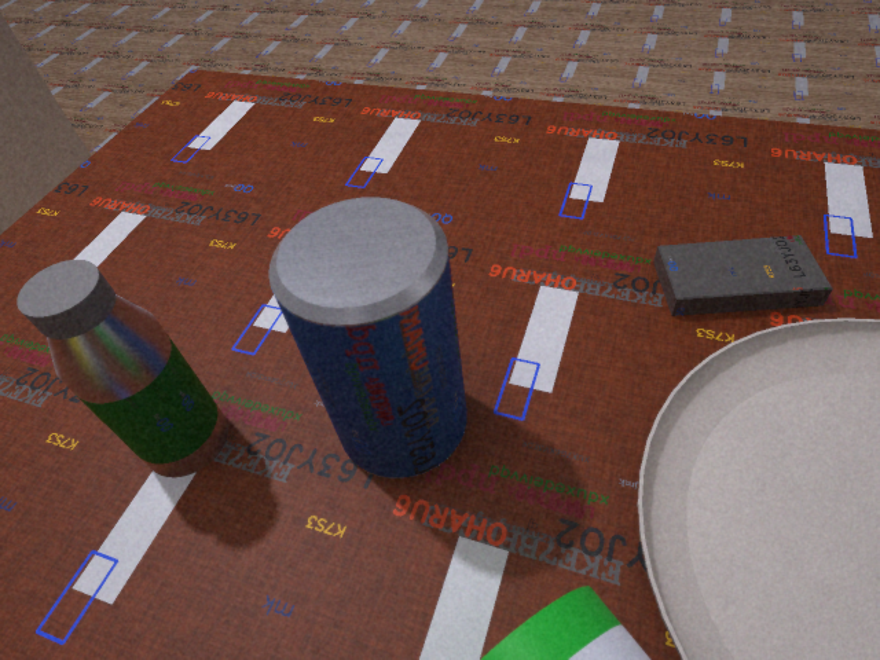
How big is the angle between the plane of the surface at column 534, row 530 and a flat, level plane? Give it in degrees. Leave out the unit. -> 0
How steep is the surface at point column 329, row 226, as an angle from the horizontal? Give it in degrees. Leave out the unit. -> 0
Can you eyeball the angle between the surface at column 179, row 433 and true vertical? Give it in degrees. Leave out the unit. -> 0
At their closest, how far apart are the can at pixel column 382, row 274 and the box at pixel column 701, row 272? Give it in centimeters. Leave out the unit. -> 13
